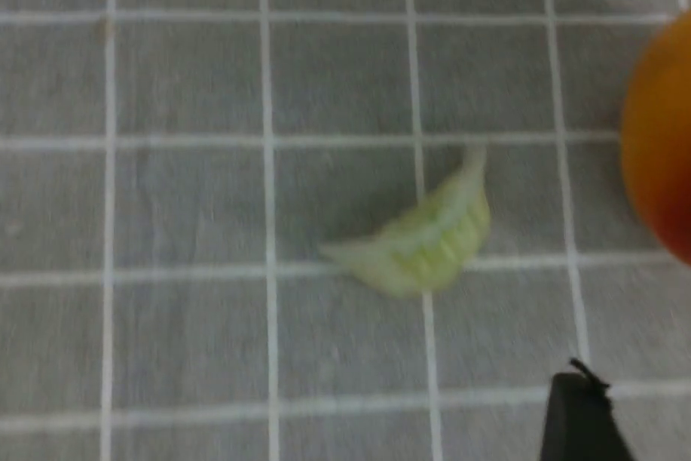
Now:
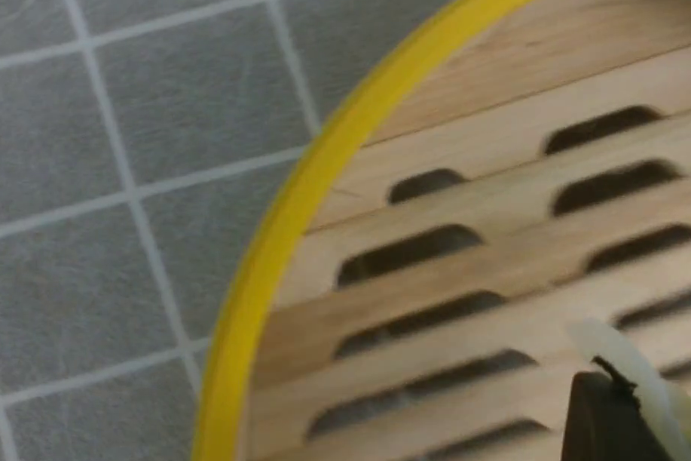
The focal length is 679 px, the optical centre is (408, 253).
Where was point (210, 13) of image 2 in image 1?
out of view
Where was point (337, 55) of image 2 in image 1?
out of view
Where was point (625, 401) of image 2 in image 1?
on the gripper
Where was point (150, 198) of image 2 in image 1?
out of view
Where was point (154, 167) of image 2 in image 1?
out of view
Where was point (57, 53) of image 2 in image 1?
out of view
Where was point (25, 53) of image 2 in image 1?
out of view
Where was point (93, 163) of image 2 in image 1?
out of view
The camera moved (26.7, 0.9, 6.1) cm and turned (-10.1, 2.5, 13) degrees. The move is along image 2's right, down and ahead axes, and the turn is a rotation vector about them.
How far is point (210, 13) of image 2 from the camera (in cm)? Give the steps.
Same point in image 1: out of view, so can't triangulate
Depth ~ 17.8 cm
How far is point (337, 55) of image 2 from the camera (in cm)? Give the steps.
Same point in image 1: out of view, so can't triangulate
Depth ~ 18.1 cm
